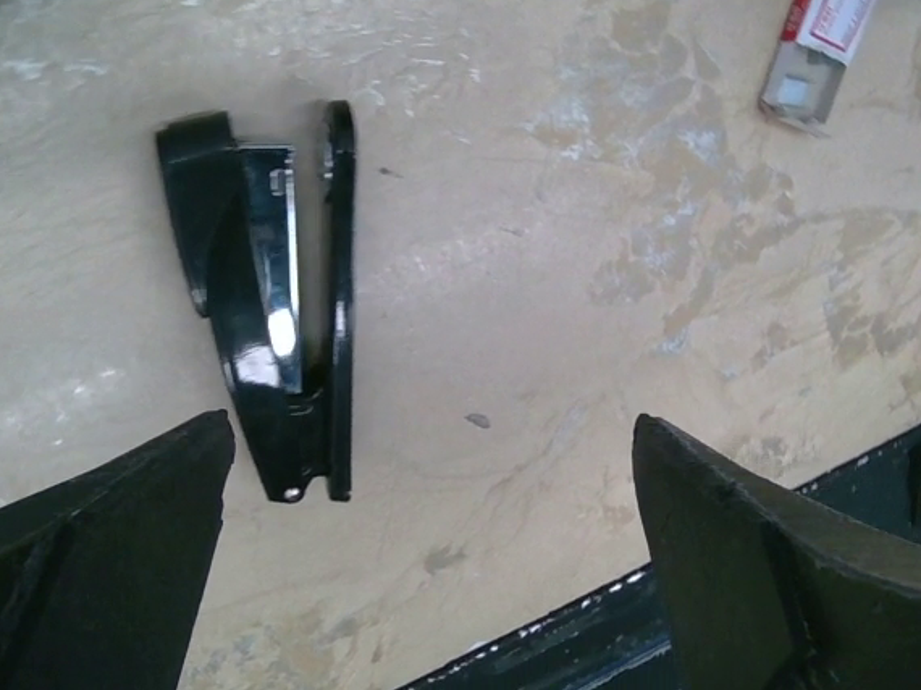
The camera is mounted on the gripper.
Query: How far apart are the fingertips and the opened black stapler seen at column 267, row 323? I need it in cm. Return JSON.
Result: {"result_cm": 11.8}
